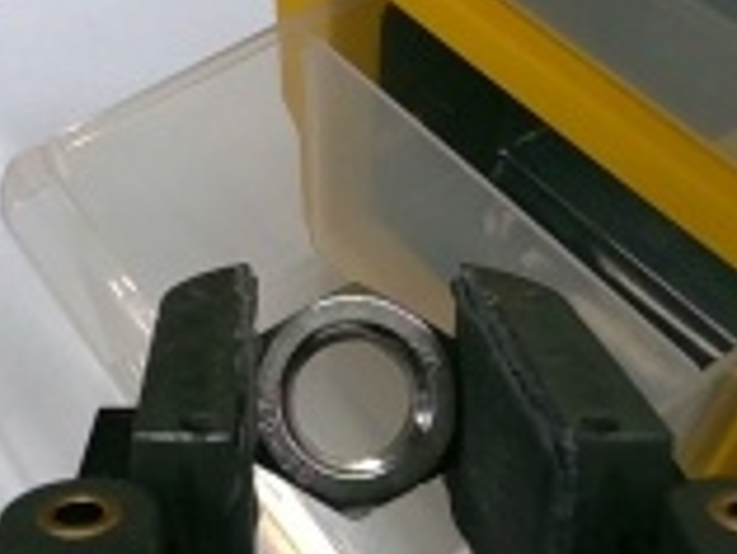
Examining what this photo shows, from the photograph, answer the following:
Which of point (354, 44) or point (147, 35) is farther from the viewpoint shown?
point (147, 35)

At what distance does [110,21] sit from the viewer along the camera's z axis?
0.39 metres

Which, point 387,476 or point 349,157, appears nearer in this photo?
point 387,476

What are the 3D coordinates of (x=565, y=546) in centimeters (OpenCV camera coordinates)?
(1.4, 2.0, 7.5)

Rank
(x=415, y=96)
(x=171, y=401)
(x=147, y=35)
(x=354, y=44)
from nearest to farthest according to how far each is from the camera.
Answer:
1. (x=171, y=401)
2. (x=354, y=44)
3. (x=415, y=96)
4. (x=147, y=35)

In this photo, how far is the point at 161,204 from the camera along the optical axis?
0.762 ft

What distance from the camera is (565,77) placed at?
0.636 ft

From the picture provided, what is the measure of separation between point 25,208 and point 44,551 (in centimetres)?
14.8

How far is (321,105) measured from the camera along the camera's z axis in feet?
0.78

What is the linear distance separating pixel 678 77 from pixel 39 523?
0.474 feet

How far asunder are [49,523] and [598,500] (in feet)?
0.13

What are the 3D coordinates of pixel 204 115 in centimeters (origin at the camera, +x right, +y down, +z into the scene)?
(-3.7, -3.6, 22.4)

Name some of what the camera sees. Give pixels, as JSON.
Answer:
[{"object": "steel hex nut", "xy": [349, 392]}]

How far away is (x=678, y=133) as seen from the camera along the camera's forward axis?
184 millimetres

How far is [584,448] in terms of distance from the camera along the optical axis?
7.3 cm

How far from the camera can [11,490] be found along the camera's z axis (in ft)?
0.87

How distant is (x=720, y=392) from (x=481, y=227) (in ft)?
0.18

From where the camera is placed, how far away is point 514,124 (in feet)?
0.97
